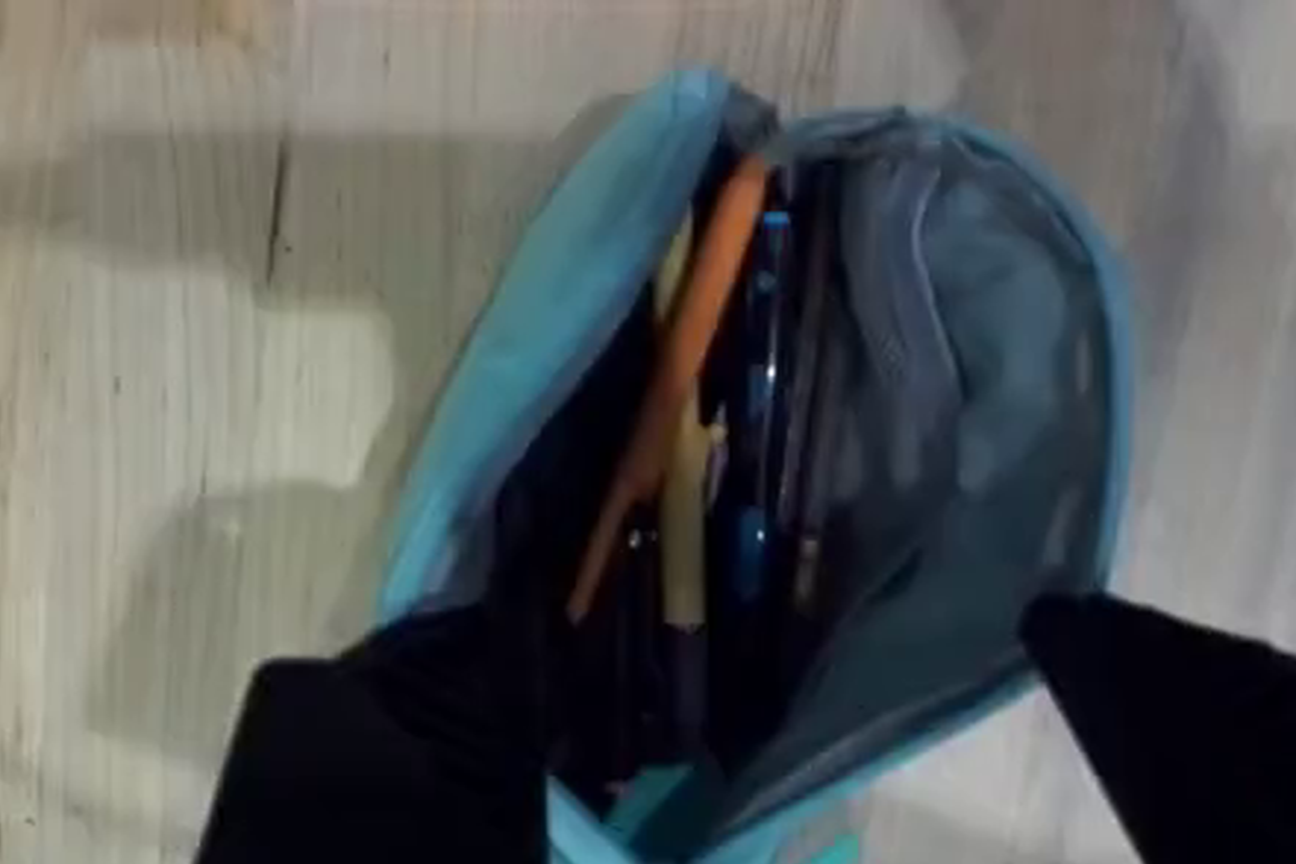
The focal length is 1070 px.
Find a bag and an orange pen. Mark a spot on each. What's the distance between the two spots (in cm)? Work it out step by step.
Bag: at (974, 321), depth ≈ 22.6 cm
Orange pen: at (739, 204), depth ≈ 23.9 cm
Difference in the image plane ≈ 5.5 cm
Depth difference = 23.9 - 22.6 = 1.3 cm
Straight-line distance = sqrt(difference in the image plane^2 + depth difference^2) = sqrt(5.5^2 + 1.3^2) = 5.7 cm
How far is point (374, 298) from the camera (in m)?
0.266
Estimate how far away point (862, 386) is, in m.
0.250
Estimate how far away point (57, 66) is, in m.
0.247
